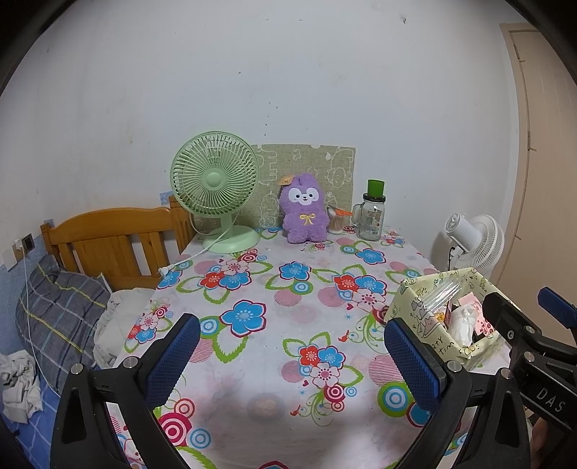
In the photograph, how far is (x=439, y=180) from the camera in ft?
2.406

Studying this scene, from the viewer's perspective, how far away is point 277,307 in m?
0.402

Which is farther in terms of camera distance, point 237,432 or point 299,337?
point 299,337

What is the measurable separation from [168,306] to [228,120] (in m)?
0.566

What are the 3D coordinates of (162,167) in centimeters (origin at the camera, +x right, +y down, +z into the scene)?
(-43.9, -28.8, 63.0)

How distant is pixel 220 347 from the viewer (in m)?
0.312

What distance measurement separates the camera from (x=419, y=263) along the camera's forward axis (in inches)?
21.23

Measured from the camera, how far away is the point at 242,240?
623 millimetres

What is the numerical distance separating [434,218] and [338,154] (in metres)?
0.512

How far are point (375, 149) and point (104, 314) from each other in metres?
1.120

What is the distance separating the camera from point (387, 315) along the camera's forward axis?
1.086 feet

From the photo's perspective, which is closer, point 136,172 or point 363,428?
point 363,428

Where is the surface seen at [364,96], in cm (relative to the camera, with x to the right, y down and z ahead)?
(24.7, -52.6, 58.6)

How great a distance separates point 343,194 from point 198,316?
60.5 centimetres

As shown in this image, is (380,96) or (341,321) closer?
(341,321)

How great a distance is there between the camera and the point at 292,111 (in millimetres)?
603

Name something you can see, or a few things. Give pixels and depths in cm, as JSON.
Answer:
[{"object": "green lid", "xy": [375, 189], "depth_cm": 60.6}, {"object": "green desk fan", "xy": [216, 188], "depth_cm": 47.3}, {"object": "green patterned board", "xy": [339, 171], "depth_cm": 70.7}, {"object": "purple plush toy", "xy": [305, 213], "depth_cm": 63.0}, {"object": "counter", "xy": [274, 354], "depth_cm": 30.6}]

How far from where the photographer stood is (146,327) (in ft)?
1.077
